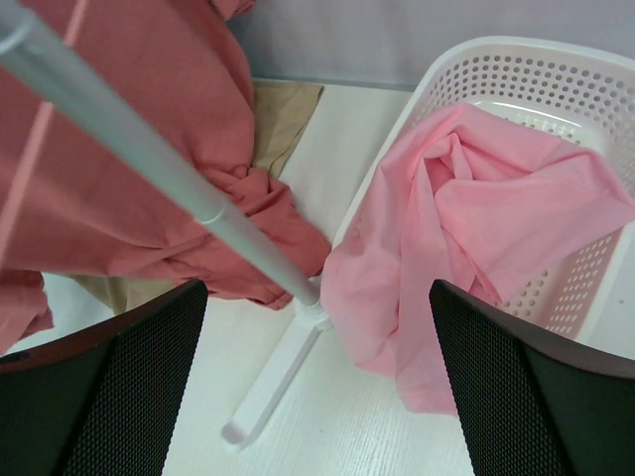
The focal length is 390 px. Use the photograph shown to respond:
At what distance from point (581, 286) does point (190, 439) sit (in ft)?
1.48

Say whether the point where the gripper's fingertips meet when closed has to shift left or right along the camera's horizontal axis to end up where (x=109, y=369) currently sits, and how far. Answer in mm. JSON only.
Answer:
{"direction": "left", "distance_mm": 46}

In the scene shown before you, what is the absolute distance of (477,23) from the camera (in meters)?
0.45

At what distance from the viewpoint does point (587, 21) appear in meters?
0.40

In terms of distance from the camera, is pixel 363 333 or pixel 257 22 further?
pixel 257 22

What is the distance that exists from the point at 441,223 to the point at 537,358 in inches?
13.51

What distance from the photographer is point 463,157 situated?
1.405 ft

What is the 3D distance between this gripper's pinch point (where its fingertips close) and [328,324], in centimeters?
31.7

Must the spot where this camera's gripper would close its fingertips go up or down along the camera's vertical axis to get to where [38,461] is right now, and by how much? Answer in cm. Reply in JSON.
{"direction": "down", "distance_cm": 2.2}

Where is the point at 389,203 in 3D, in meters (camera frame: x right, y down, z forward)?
(0.069, -0.037, 0.398)

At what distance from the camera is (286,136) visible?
1.916 ft

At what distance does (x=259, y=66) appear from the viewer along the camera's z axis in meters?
0.65

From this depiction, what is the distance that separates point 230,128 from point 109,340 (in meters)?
0.48

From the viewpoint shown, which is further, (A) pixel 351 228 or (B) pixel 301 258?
(B) pixel 301 258

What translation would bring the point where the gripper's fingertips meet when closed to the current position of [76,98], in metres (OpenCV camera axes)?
(-0.097, -0.073, 0.004)

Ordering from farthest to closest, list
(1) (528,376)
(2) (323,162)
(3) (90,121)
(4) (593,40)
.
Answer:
(2) (323,162) → (4) (593,40) → (3) (90,121) → (1) (528,376)

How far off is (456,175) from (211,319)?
1.153 ft

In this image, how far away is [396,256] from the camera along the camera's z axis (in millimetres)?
364

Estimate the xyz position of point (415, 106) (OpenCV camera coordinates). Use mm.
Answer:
(111, -159, 463)

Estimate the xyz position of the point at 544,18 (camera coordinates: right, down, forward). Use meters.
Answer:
(0.241, -0.240, 0.416)

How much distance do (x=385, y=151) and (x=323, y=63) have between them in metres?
0.23

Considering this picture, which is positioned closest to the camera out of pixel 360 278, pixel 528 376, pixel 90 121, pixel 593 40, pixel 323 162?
pixel 528 376

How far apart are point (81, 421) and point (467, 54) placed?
521 mm

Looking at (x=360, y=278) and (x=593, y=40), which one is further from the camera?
(x=593, y=40)

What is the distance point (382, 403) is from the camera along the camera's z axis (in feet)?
1.37

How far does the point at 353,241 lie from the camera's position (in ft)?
1.24

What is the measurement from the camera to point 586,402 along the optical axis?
0.06 meters
